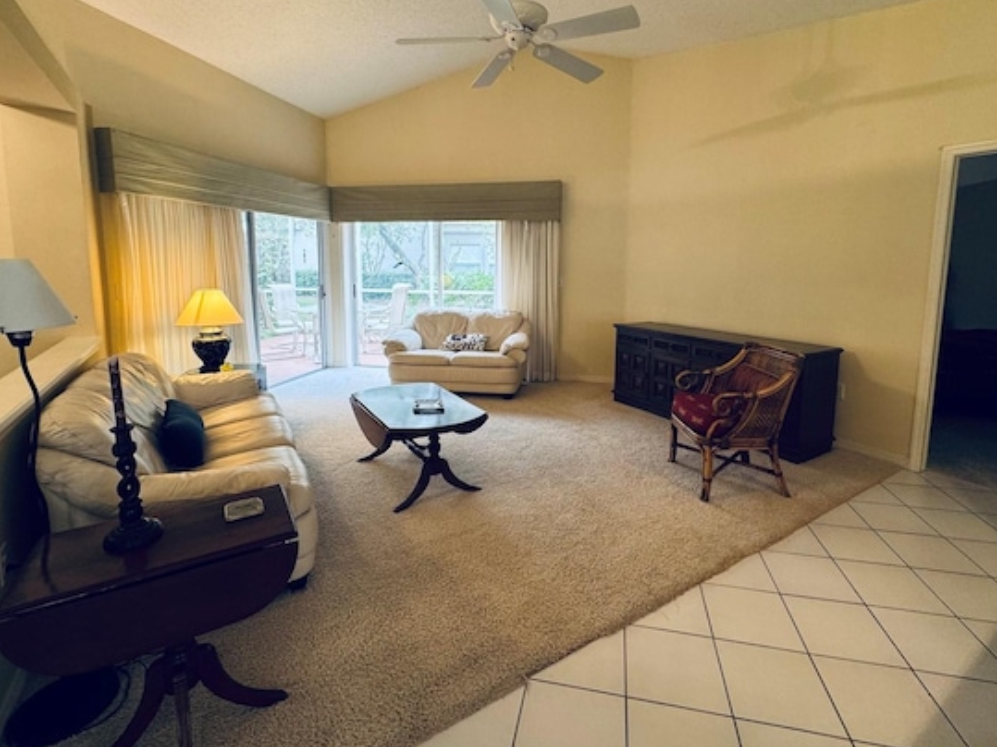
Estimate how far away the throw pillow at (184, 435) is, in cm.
229.9
